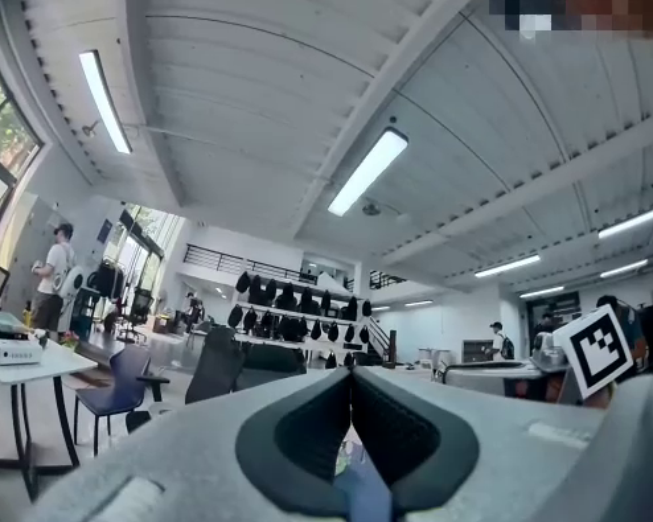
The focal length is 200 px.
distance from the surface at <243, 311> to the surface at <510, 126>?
Straight line: 3.52 metres.
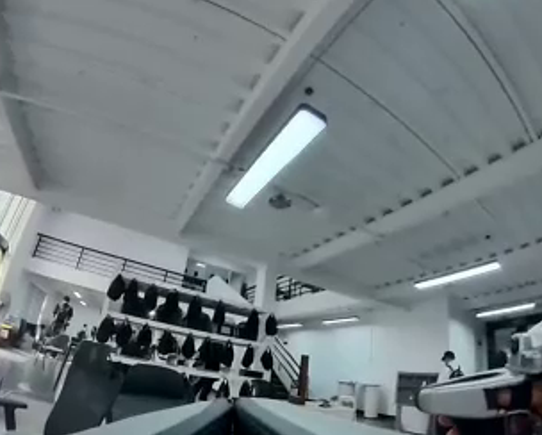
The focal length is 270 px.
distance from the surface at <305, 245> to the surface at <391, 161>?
Straight line: 1.93 metres.
